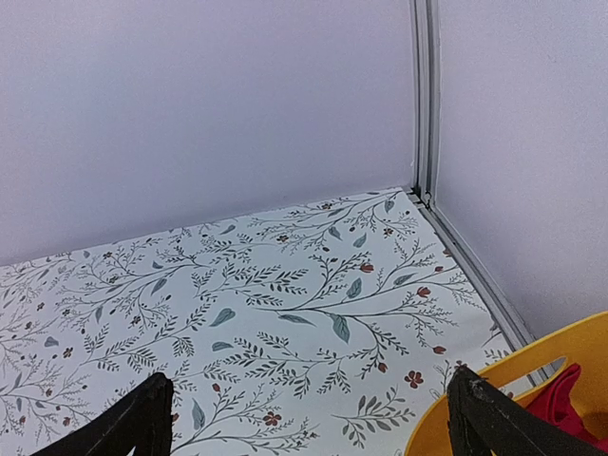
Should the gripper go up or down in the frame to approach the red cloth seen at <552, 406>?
down
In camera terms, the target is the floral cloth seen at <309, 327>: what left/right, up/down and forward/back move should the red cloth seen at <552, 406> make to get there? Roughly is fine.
left by 16 centimetres, up by 2 centimetres, forward by 17 centimetres
